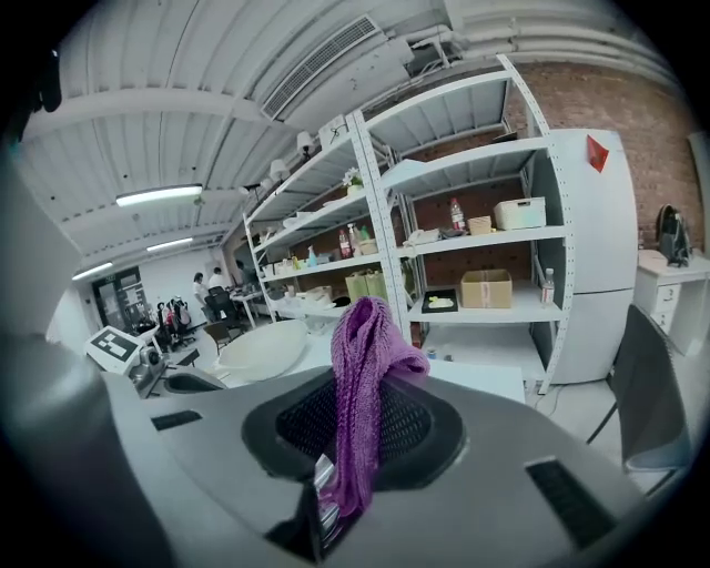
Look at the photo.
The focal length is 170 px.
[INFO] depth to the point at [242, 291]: 370.7 cm
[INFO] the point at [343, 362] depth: 8.9 cm
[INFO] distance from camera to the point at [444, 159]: 66.4 cm
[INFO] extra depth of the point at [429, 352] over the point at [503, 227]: 43.6 cm
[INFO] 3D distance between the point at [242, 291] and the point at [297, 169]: 315.6 cm
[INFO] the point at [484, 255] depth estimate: 119.4 cm
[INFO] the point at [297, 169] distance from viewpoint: 205.9 cm
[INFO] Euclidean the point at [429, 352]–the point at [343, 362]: 125.3 cm
